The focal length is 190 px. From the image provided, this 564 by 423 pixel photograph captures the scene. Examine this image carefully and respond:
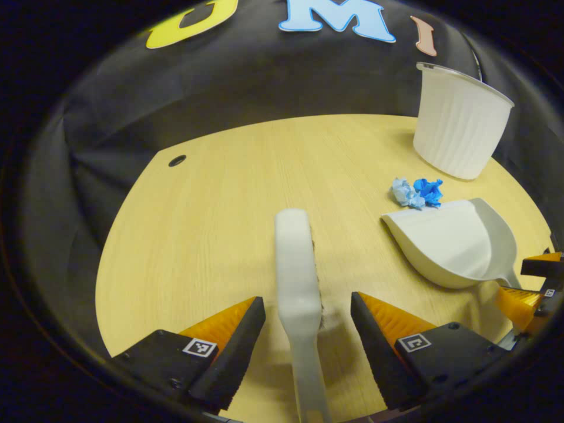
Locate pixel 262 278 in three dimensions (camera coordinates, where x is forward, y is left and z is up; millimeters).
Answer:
(200, 24, -85)

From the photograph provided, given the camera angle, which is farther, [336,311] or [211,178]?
[211,178]

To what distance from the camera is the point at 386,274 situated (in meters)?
0.182

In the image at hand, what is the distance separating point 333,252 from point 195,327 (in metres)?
0.175

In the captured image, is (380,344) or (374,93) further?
(374,93)

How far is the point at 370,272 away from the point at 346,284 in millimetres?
32

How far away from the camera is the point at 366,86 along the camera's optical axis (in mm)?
436

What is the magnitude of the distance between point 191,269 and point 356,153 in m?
0.384

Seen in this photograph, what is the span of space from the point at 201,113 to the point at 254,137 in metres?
0.220

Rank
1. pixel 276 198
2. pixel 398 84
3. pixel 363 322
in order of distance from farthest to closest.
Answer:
pixel 398 84, pixel 276 198, pixel 363 322

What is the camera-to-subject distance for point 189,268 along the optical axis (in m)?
0.217

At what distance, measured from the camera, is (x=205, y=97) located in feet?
1.406

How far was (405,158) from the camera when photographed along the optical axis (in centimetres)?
33.5

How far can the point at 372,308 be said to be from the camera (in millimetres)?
103

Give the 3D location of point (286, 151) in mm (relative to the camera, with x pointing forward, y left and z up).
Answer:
(382, -7, 144)

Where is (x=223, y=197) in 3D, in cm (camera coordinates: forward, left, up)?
(30.4, 9.8, 2.6)

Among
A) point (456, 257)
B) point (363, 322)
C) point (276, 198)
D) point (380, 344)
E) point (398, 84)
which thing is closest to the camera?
point (380, 344)

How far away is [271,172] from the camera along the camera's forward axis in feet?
1.106

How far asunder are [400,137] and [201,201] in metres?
0.515

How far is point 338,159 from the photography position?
347mm

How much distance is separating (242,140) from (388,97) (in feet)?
1.712

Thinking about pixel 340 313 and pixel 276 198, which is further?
pixel 276 198

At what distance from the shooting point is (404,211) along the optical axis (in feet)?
0.764
